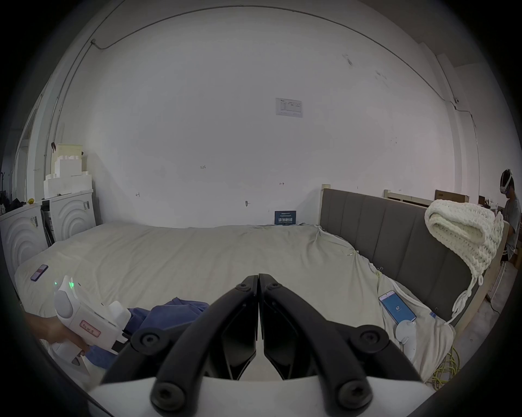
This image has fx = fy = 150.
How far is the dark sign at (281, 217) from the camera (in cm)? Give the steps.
Actual span ~ 17.6 cm
Opposite edges: (274, 217), (295, 217)
Span in the image = 295 - 274 = 21 px
Depth = focal length * actual span / span in the image = 150 * 17.6 / 21 = 125.7 cm
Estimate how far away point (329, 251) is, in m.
0.70
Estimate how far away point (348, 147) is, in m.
1.17
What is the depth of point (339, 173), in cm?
120.9
